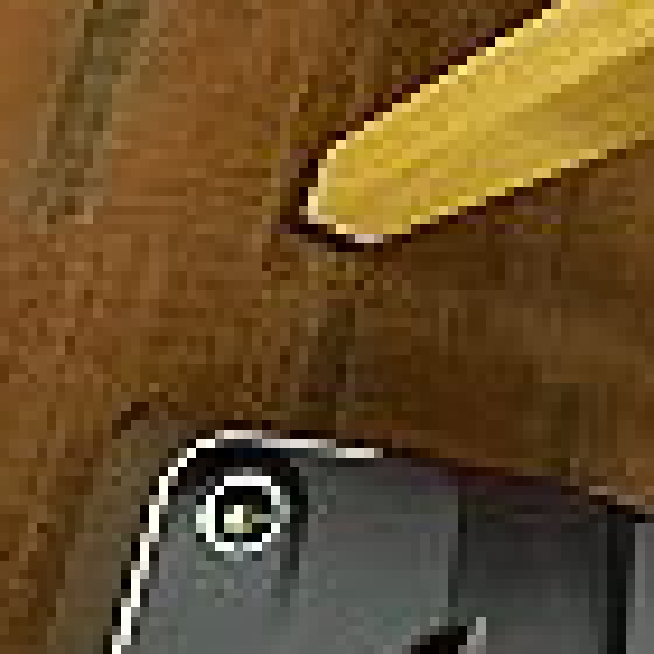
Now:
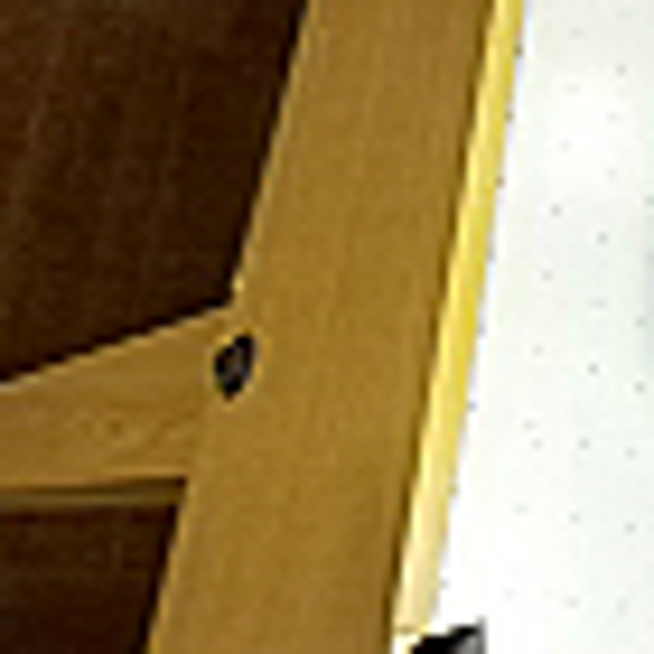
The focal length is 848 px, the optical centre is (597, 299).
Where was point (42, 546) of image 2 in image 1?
[390, 294]
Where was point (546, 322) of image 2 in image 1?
out of view
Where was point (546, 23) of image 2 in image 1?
out of view
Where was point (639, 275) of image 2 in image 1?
out of view
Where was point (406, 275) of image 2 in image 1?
out of view
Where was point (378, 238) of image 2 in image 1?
out of view
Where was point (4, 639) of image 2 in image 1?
[362, 364]
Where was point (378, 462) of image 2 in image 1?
out of view
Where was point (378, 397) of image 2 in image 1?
out of view
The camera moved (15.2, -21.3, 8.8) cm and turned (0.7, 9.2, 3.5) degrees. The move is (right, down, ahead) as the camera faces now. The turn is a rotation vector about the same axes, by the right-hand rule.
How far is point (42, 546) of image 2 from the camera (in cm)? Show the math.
Match in image 1: (390, 294)
Lens distortion: small
Without the rotation = (390, 294) rotated by (-0.7, -9.2, -3.5) degrees = (239, 322)
Parallax in y = 322 - 546 = -224 px
Pixels from centre = 322 - 299 = 23 px
Depth = (focal length · move down - pixels from centre · move ahead) / parallax = (848 · (-21.3) - 23 · 8.8) / (-224) = (-18062.4 - 202.4) / (-224) = -18264.8 / (-224) = 81.5 cm
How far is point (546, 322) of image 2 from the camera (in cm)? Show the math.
Match in image 1: out of view, so can't triangulate
Depth ≈ 28.3 cm
